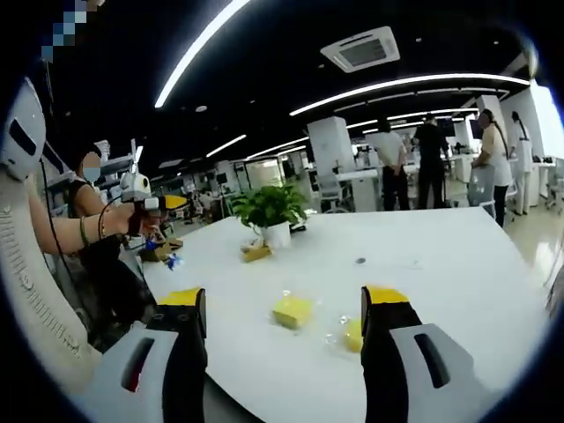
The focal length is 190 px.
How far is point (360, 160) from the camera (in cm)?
535.0
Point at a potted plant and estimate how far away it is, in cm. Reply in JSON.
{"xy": [269, 209], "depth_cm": 83.0}
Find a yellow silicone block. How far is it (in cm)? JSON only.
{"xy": [293, 310], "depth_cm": 42.5}
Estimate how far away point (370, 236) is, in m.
0.81
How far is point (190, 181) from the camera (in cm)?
579.9
